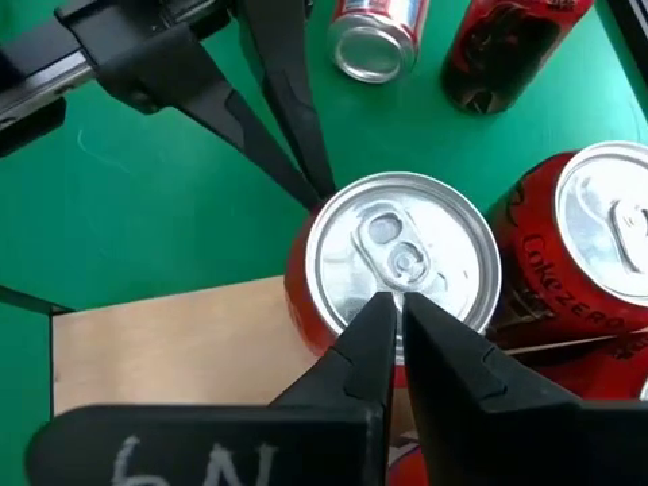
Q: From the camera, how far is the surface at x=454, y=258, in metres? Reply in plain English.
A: Relative to the camera, the surface at x=454, y=258 sits at a depth of 0.124 metres.
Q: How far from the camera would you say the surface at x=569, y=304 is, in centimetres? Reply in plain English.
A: The distance from the camera to the surface at x=569, y=304 is 12.9 centimetres.
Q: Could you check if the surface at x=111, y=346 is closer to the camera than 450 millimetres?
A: Yes
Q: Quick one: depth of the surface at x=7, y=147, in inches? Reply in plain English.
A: Along the camera's viewing axis, the surface at x=7, y=147 is 6.4 inches out.
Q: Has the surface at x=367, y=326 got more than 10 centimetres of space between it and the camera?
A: No
